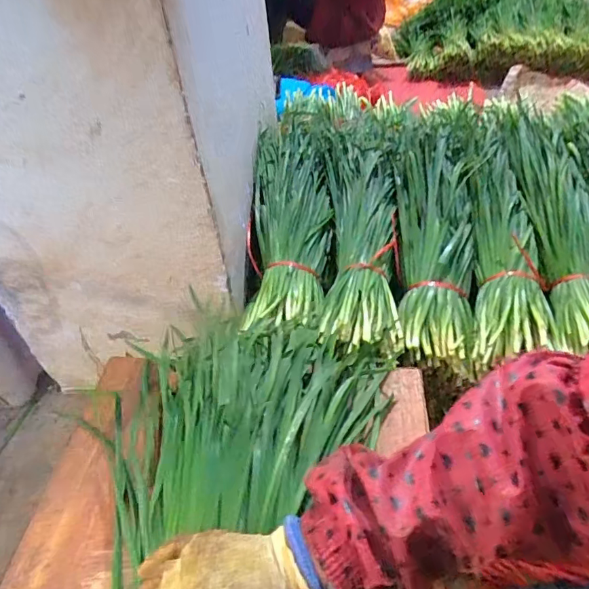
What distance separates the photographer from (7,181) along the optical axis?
551 millimetres

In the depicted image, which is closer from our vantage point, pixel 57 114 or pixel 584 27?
pixel 57 114

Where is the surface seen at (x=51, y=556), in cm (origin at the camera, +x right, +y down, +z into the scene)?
(-21.8, 23.5, 41.8)

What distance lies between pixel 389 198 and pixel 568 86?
1.208m

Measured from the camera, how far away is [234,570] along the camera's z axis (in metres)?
0.299

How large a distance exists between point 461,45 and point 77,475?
64.19 inches

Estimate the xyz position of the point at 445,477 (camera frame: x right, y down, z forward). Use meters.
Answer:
(0.101, 0.122, 0.310)

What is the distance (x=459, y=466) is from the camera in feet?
1.018

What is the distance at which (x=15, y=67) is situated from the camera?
45.4cm

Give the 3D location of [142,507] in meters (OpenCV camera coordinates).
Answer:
(-0.142, 0.199, 0.433)

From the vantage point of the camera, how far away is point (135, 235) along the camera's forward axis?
600mm

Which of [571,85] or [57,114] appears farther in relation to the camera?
[571,85]

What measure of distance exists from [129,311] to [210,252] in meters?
0.179

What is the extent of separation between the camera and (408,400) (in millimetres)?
508

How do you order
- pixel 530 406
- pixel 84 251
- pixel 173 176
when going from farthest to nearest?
pixel 84 251
pixel 173 176
pixel 530 406

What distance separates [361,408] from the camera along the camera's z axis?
48.9cm

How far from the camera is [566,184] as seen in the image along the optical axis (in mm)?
678

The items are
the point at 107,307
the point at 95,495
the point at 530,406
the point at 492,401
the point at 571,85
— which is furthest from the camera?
the point at 571,85

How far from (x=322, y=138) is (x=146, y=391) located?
0.539 metres

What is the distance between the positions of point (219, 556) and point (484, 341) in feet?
1.314

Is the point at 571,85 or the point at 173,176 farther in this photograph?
the point at 571,85

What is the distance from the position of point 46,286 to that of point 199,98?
1.654ft

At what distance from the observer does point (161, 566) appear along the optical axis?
1.102 feet
